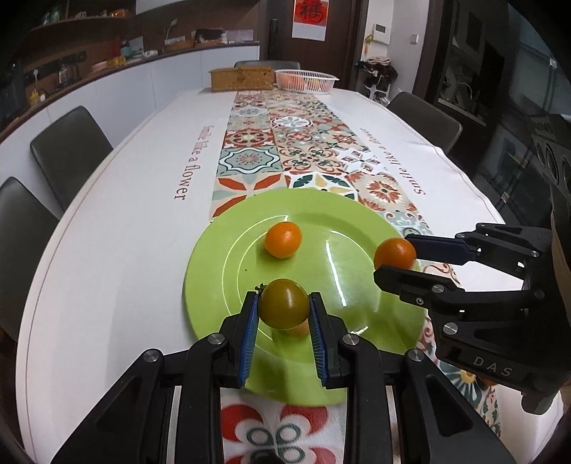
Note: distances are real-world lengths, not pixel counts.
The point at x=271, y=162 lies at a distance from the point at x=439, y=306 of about 12.1 inches.
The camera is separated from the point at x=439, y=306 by 3.4 inches.
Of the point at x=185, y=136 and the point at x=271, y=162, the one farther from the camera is the point at x=185, y=136.
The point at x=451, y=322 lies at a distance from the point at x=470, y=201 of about 16.9 inches.
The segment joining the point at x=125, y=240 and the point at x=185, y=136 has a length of 11.5 inches.
